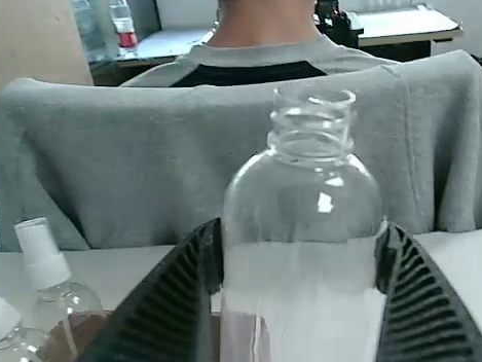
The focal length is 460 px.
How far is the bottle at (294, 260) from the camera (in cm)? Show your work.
Actual size ≈ 4.2 cm
Opposite edges: (225, 259), (374, 262)
Size in pixels = √((374 − 225)² + (262 − 259)²) = 149 px
Depth = focal length × actual size ÷ size in pixels = 460 × 4.2 ÷ 149 = 13.0 cm
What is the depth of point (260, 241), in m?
0.126
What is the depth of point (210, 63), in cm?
51.0
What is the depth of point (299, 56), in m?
0.512
